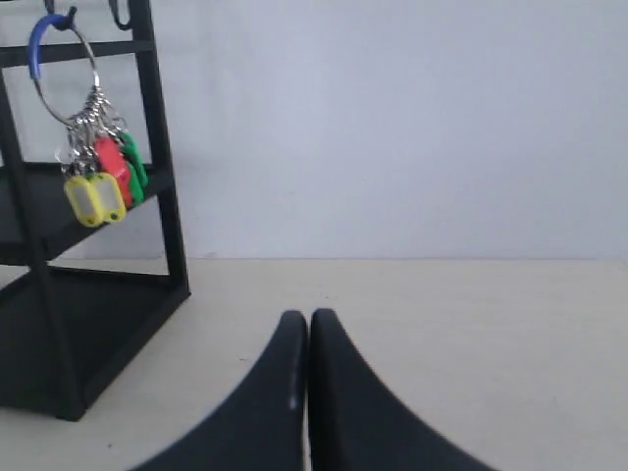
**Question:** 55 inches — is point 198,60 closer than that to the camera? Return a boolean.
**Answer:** True

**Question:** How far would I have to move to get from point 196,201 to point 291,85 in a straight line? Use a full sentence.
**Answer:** The estimated distance from point 291,85 to point 196,201 is 8.7 inches.

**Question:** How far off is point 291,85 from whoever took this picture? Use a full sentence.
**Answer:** The camera sees point 291,85 at a depth of 25.1 inches.

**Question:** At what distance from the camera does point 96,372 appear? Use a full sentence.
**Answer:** From the viewpoint of this photo, point 96,372 is 18.6 inches away.

